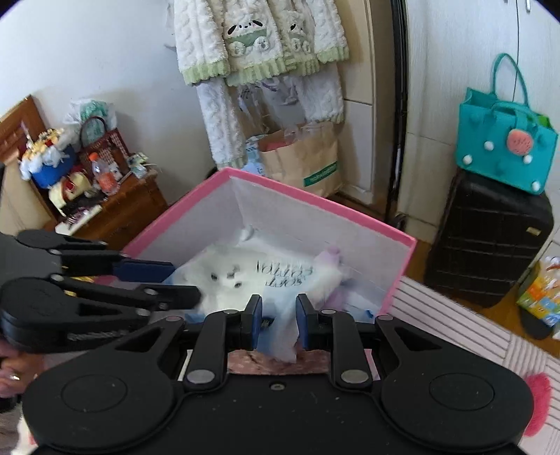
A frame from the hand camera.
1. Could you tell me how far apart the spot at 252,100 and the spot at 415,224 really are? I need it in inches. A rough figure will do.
39
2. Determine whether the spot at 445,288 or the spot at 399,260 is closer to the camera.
spot at 399,260
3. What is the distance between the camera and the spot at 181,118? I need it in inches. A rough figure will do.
46
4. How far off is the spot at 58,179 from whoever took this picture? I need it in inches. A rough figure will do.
28
